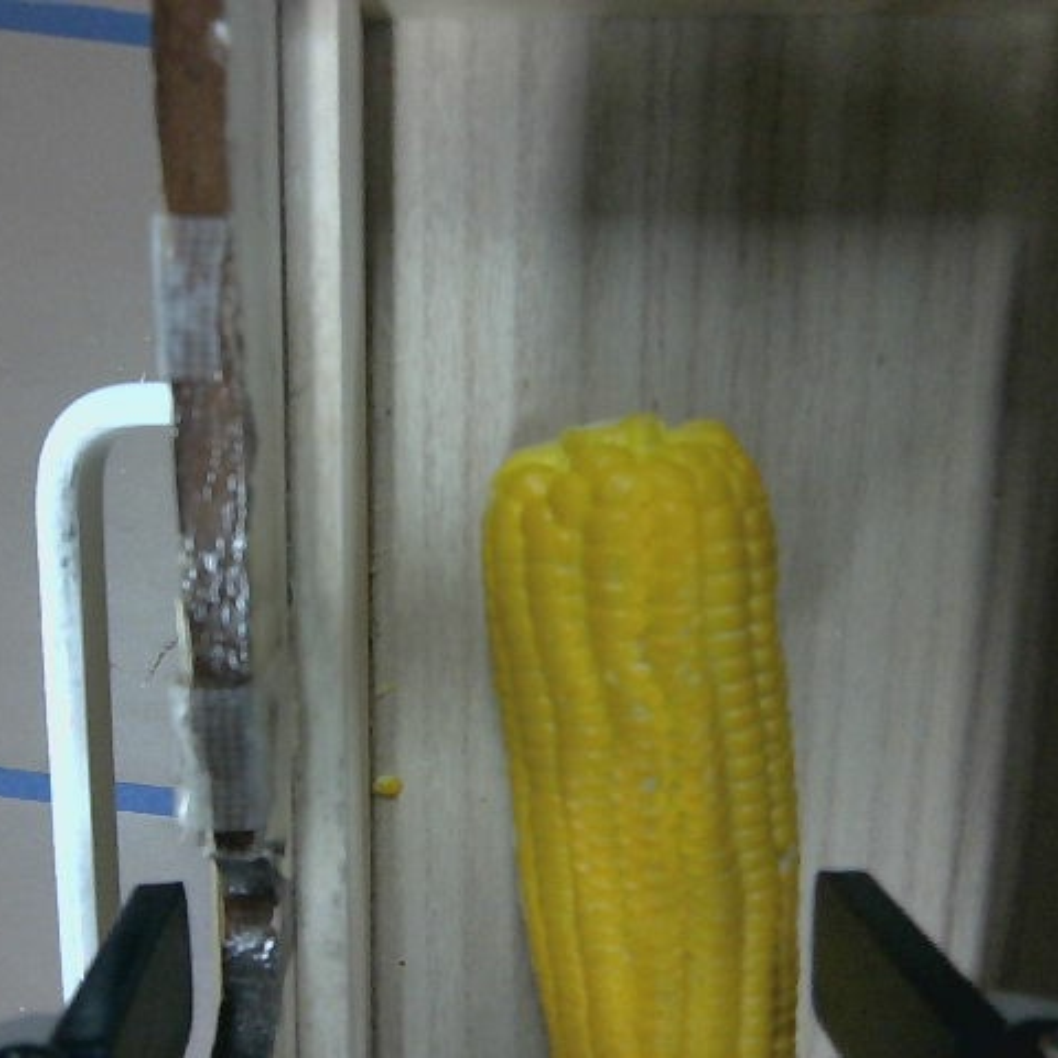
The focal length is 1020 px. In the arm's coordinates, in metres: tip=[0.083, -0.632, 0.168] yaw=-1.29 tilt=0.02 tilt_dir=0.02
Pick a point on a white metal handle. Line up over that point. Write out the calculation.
White metal handle: at (106, 413)
Going straight down, the gripper lands at: (473, 779)
Gap right in the image ~ -0.062 m
Gap up in the image ~ 0.077 m
Image right, in the arm's axes = (cos(yaw), sin(yaw)) = (cos(-1.29), sin(-1.29)) = (0.277, -0.961)
Image up, in the arm's axes = (-sin(yaw), cos(yaw)) = (0.961, 0.277)
Move = gap right * image right + gap up * image up = -0.062 * (0.277, -0.961) + 0.077 * (0.961, 0.277) = (0.057, 0.081) m
New position = tip + move = (0.083, -0.632) + (0.057, 0.081) = (0.140, -0.551) m
Distance to move = sqrt(0.057**2 + 0.081**2) = 0.099 m
Lined up before the move (within 0.02 m)? 0.099 >= 0.02, so no
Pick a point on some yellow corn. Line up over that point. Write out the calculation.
Yellow corn: at (631, 538)
Going straight down, the gripper lands at: (473, 779)
Gap right in the image ~ 0.024 m
Gap up in the image ~ 0.054 m
Image right, in the arm's axes = (cos(yaw), sin(yaw)) = (cos(-1.29), sin(-1.29)) = (0.277, -0.961)
Image up, in the arm's axes = (-sin(yaw), cos(yaw)) = (0.961, 0.277)
Move = gap right * image right + gap up * image up = 0.024 * (0.277, -0.961) + 0.054 * (0.961, 0.277) = (0.059, -0.008) m
New position = tip + move = (0.083, -0.632) + (0.059, -0.008) = (0.142, -0.640) m
Distance to move = sqrt(0.059**2 + (-0.008)**2) = 0.060 m
Lined up before the move (within 0.02 m)? 0.060 >= 0.02, so no
